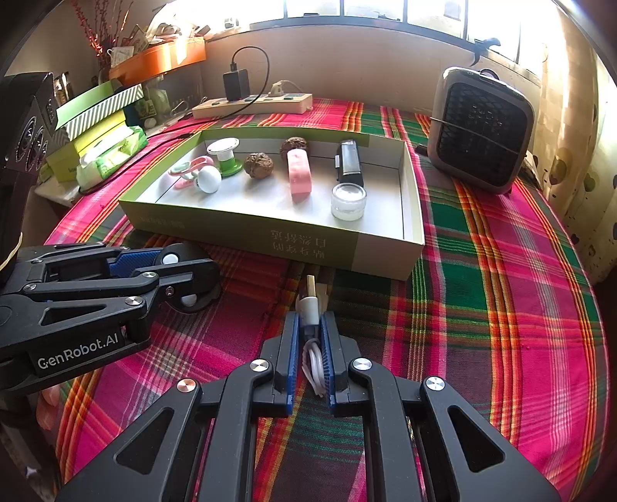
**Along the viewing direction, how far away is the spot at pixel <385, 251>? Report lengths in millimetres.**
roughly 126 millimetres

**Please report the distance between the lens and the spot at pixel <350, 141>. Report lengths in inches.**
roughly 8.1 inches

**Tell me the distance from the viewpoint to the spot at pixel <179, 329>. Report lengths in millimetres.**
roughly 126 millimetres

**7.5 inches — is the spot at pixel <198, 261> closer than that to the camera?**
yes

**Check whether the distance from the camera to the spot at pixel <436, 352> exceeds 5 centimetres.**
yes

